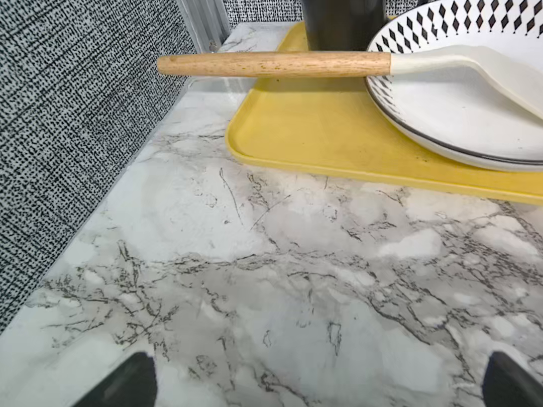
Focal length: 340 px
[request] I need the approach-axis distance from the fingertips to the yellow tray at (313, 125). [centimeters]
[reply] 20.2 centimeters forward.
